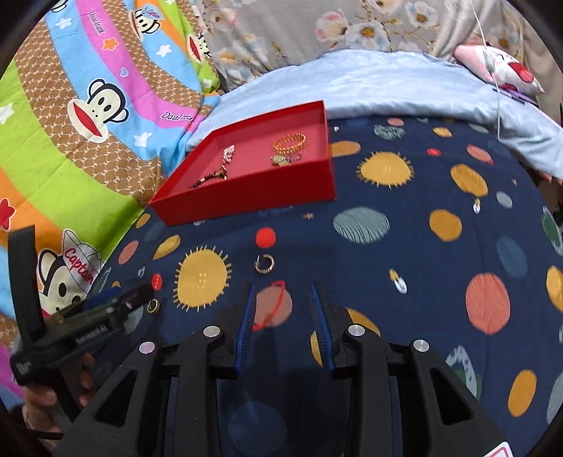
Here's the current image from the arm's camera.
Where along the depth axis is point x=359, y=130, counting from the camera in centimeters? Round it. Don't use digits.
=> Thirty-one centimetres.
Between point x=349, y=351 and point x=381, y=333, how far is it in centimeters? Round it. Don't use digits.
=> Seven centimetres.
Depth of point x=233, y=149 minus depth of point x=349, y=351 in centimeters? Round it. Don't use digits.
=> Thirty-two centimetres.
